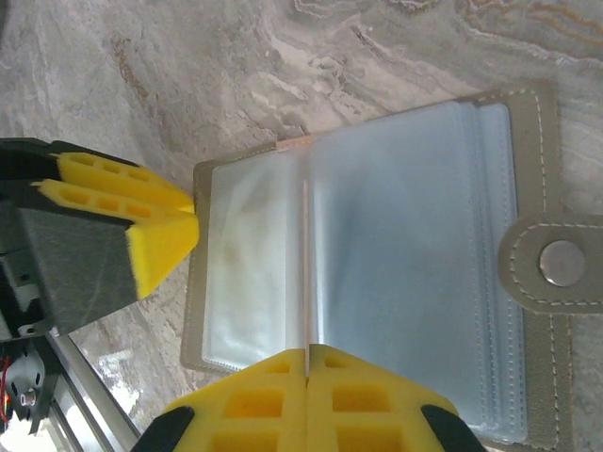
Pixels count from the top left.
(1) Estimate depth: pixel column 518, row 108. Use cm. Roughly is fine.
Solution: Approximately 11 centimetres
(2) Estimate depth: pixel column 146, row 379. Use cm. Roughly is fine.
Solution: Approximately 22 centimetres
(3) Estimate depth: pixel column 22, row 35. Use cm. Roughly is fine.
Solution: Approximately 37 centimetres
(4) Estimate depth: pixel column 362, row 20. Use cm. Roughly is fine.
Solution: Approximately 14 centimetres
